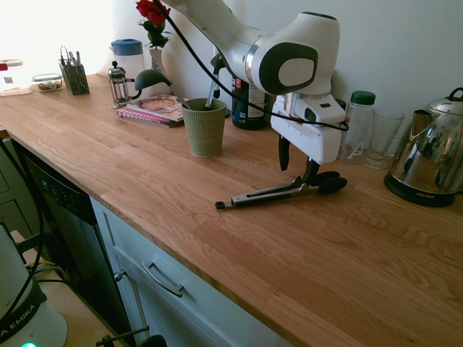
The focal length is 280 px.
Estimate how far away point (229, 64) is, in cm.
54.7
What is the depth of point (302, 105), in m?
0.534
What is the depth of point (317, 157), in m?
0.555
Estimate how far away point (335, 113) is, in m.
0.517
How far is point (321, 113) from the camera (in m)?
0.511
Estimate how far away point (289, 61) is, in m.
0.450
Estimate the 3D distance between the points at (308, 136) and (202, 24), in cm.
28.4
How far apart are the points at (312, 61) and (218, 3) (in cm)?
18.3
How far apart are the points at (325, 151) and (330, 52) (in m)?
0.173
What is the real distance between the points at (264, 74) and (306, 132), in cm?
17.0
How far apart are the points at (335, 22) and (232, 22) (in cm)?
17.5
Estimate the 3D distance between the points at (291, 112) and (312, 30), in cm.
15.1
